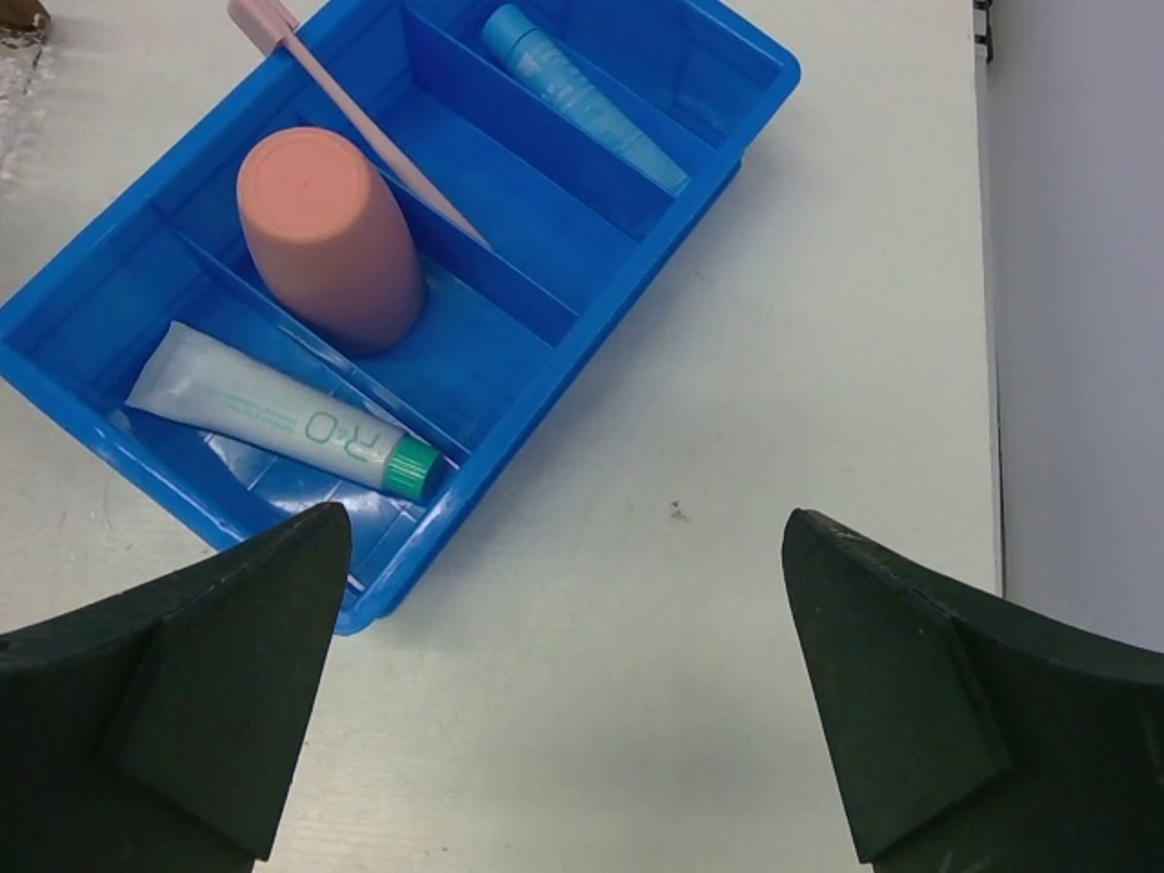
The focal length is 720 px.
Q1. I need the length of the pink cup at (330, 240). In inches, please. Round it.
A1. 5 in.

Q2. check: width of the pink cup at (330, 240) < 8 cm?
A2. Yep.

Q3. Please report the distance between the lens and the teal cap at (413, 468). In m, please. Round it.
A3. 0.34 m.

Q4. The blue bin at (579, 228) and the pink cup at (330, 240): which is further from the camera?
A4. The blue bin.

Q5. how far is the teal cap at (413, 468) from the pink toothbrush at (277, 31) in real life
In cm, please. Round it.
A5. 20 cm.

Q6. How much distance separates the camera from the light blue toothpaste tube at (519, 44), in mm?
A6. 401 mm.

